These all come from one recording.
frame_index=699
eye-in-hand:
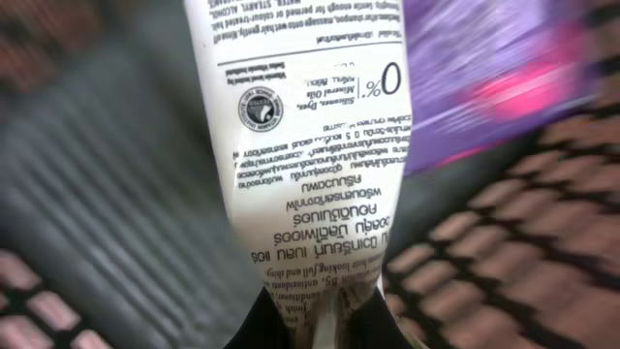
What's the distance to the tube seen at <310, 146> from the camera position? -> Its depth is about 7.0 cm.
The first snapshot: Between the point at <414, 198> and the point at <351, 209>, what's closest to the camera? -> That would be the point at <351, 209>.
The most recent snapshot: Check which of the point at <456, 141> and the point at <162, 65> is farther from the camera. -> The farther one is the point at <162, 65>.
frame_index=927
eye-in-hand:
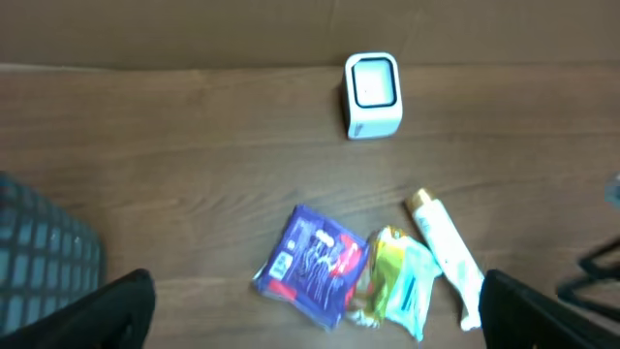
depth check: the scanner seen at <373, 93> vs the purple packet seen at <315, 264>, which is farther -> The scanner sits farther back.
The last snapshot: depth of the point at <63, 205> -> About 47.9 cm.
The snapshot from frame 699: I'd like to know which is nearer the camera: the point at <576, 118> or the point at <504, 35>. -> The point at <504, 35>, I think.
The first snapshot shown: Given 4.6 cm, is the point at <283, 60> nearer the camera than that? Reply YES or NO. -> NO.
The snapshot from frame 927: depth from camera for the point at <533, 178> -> Somewhere near 56.9 cm.
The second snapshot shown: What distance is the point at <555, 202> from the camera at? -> Its depth is about 55.5 cm.
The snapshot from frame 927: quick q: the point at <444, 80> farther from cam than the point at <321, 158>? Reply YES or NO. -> YES.
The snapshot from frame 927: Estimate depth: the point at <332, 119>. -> About 57.7 cm from the camera.
